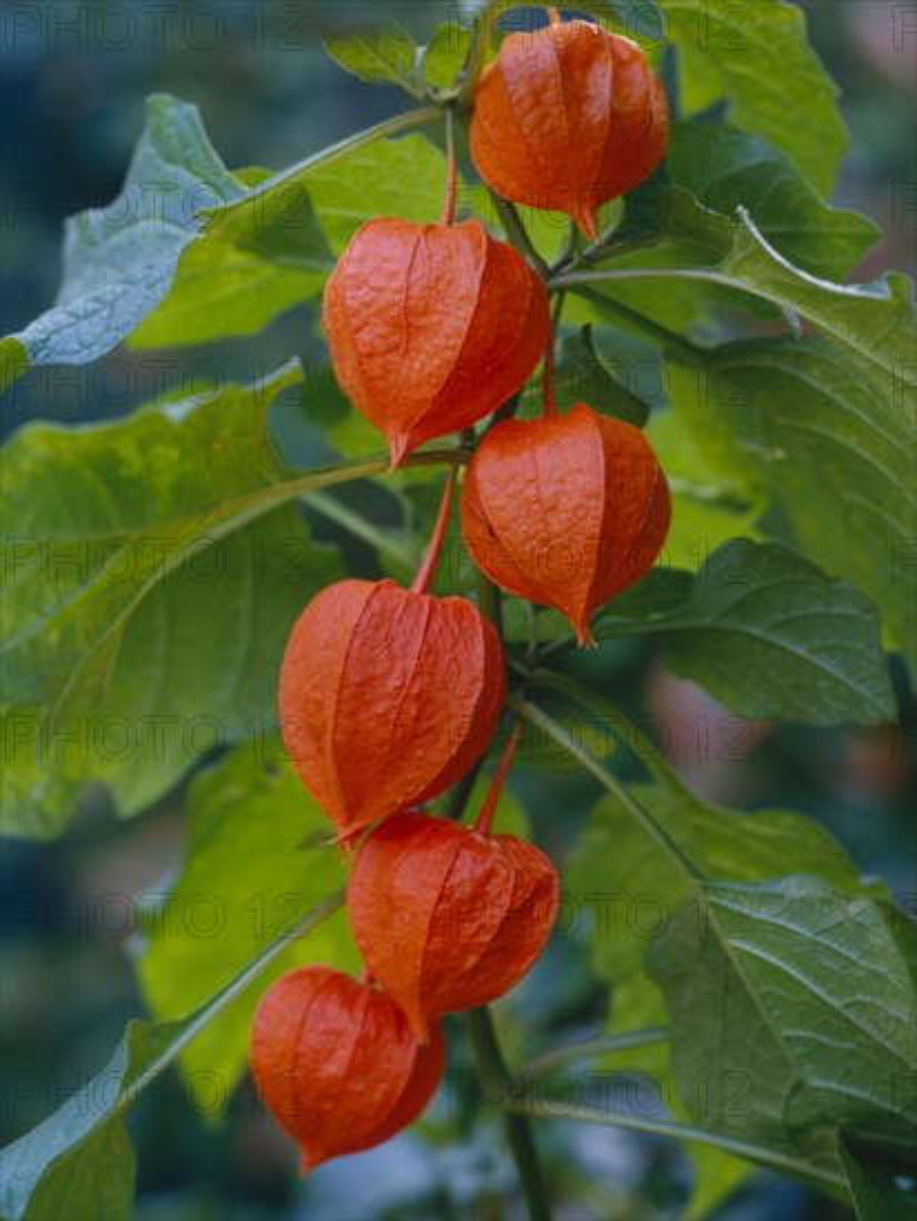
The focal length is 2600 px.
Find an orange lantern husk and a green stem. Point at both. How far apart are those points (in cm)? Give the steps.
Orange lantern husk: pixel (387, 698), depth ≈ 50.3 cm
Green stem: pixel (687, 1135), depth ≈ 59.1 cm
Difference in the image plane ≈ 12.2 cm
Depth difference = 59.1 - 50.3 = 8.8 cm
Total distance = √(difference in the image plane² + depth difference²) = √(12.2² + 8.8²) = 15.0 cm
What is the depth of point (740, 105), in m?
0.621
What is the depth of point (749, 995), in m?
0.574
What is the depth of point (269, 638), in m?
0.624
